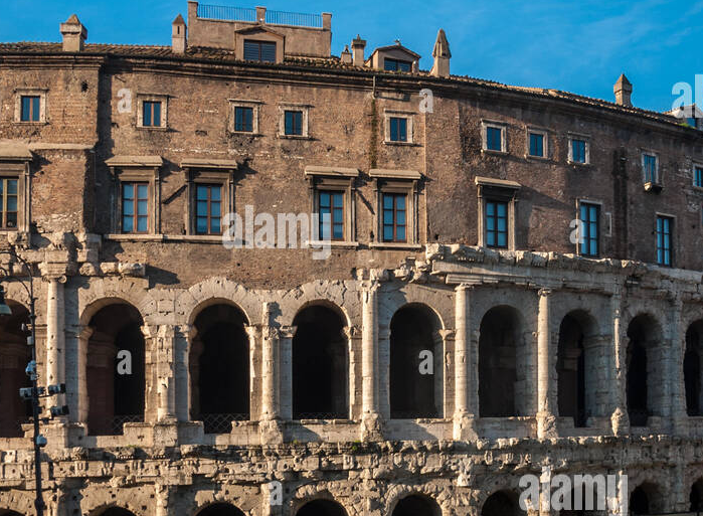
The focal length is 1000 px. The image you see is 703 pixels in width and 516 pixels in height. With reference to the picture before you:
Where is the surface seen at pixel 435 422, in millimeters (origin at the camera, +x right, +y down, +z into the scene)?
(2778, 5463, 33284)

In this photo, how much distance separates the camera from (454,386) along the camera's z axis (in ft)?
111

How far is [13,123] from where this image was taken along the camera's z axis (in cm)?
3141

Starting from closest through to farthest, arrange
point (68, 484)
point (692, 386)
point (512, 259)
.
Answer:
point (68, 484)
point (512, 259)
point (692, 386)

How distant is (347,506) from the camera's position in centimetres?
3188

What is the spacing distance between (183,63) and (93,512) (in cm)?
1456

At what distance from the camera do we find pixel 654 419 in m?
38.6

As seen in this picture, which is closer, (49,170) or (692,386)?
(49,170)

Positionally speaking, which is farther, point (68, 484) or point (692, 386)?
point (692, 386)

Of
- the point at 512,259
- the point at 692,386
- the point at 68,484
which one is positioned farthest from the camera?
the point at 692,386

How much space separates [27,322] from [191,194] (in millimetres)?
6787

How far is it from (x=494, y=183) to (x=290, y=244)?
7724 mm

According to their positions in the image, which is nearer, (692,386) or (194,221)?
(194,221)

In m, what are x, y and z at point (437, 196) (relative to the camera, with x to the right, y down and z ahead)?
(2.93, -2.09, 34.56)

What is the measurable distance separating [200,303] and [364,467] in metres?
7.43

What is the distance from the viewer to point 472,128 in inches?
1400

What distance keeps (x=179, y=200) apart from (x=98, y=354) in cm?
596

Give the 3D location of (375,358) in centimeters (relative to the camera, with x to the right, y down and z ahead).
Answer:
(77, 328, 3268)

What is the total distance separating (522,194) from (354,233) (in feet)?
22.1

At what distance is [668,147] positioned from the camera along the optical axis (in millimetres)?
40690

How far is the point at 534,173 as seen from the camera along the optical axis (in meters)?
36.7

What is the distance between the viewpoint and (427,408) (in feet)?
116

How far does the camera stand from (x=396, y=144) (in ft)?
113
